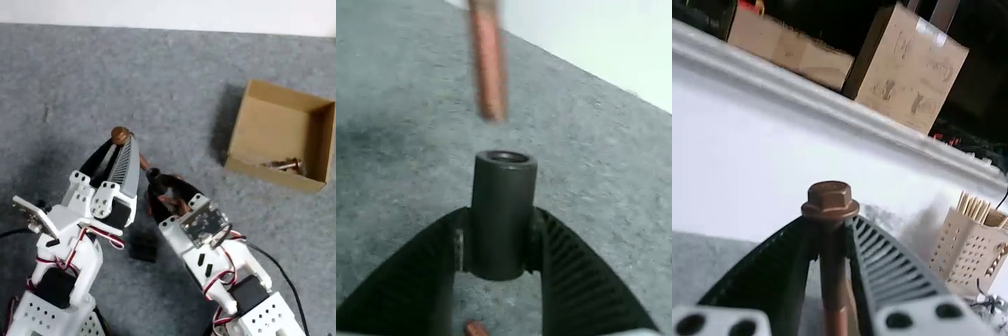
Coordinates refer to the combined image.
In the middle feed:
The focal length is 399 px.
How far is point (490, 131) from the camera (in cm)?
35.4
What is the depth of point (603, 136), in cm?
38.9
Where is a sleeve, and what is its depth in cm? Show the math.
Position in the image: (502, 195)
Edge pixels: (469, 212), (531, 219)
Apparent span = √((531 - 469)² + (219 - 212)²) = 62 px
Real span ≈ 1.9 cm
Depth = focal length × real span / apparent span = 399 × 1.9 / 62 = 12.2 cm
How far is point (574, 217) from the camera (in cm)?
29.1
